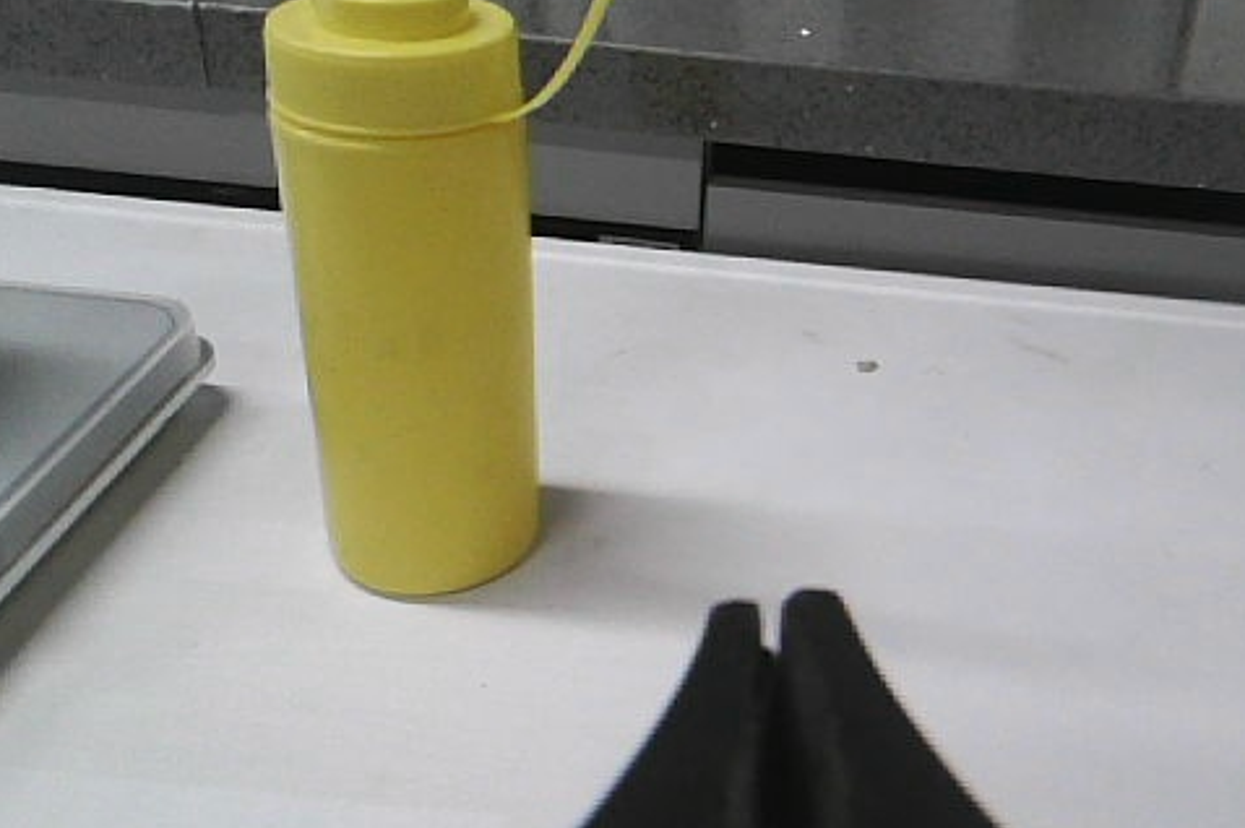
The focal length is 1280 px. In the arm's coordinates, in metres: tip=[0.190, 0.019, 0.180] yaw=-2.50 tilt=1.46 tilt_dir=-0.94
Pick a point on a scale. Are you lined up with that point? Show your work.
Scale: at (79, 376)
Spot straight below the gripper: below the picture
Error right in the picture ≈ -0.215 m
Error up in the picture ≈ 0.263 m
Picture right, in the arm's axes = (cos(yaw), sin(yaw)) = (cos(-2.50), sin(-2.50)) = (-0.801, -0.598)
Picture up, in the arm's axes = (-sin(yaw), cos(yaw)) = (0.598, -0.801)
Move = error right × picture right + error up × picture up = -0.215 × (-0.801, -0.598) + 0.263 × (0.598, -0.801) = (0.329, -0.082) m
New position = tip + move = (0.190, 0.019) + (0.329, -0.082) = (0.519, -0.063) m
Length of the move = √(0.329² + (-0.082)²) = 0.339 m
Lined up (within 0.02 m)? 0.339 ≥ 0.02, so no
